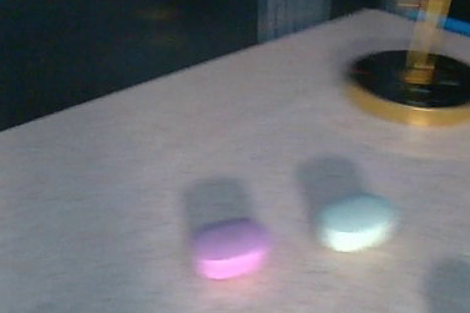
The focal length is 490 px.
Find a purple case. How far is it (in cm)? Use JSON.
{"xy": [230, 247], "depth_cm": 35.0}
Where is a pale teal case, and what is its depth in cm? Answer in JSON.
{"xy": [357, 221], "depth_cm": 36.3}
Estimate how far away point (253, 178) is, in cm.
45.3
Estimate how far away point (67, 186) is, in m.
0.46
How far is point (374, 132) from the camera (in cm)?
50.0
